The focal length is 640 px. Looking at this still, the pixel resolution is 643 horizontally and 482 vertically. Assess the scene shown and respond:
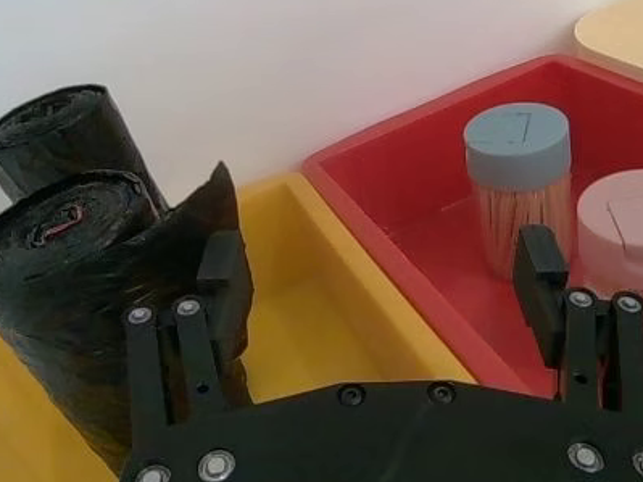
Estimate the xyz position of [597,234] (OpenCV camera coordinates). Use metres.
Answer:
(0.096, -0.002, 0.215)

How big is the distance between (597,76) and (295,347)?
0.767 feet

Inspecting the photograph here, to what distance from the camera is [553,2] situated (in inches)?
15.49

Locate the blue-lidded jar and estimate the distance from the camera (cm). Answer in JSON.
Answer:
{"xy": [518, 144], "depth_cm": 29.7}

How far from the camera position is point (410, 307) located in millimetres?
249

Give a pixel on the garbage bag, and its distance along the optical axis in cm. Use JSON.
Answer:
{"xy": [60, 284], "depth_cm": 14.6}

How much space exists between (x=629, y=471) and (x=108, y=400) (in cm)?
12.1

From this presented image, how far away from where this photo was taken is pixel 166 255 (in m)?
0.155

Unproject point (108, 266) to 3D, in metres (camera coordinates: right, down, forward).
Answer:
(-0.048, 0.006, 0.147)

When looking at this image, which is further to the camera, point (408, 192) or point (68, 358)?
point (408, 192)

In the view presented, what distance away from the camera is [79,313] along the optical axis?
150 millimetres

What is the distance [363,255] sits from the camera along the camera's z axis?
0.284m

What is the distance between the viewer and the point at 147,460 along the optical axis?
0.371 feet

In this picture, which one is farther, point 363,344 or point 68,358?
point 363,344

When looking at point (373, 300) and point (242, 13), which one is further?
point (242, 13)

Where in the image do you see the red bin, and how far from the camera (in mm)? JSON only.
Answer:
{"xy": [405, 203], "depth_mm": 389}

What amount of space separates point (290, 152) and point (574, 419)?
0.268m

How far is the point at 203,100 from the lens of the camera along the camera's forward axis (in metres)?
0.325

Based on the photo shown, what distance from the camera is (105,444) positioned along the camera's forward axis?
182 millimetres

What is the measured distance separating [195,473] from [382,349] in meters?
0.186
